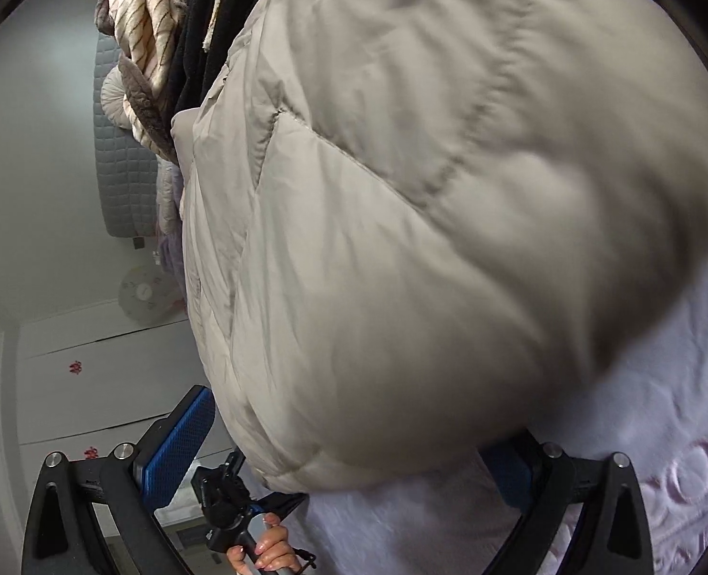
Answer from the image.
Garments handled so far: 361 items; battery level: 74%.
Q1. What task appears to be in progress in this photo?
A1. Clothing on a bed appears to be being handled with hand-held grippers.

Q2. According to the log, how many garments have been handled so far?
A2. According to the log, 361 items have been handled so far.

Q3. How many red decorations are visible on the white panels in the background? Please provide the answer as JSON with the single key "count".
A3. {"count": 2}

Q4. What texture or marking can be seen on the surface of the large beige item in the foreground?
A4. The surface is puffy and quilted, with visible stitched seams.

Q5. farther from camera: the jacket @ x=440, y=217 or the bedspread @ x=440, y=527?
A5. the bedspread

